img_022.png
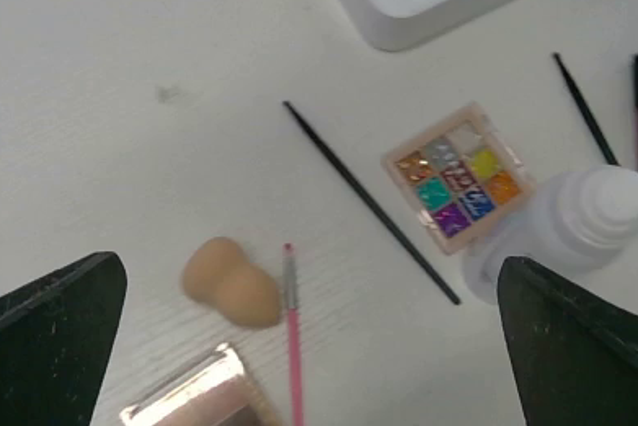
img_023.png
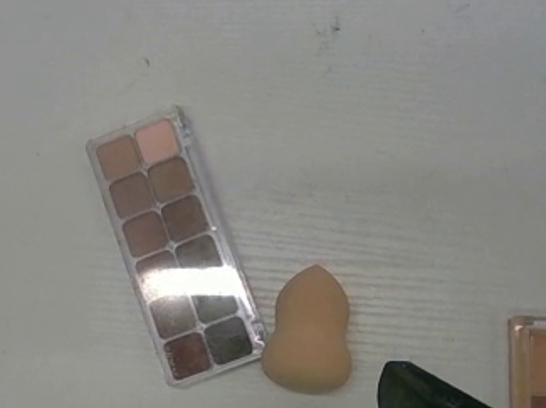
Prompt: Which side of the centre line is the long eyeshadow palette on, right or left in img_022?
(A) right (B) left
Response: (A) right

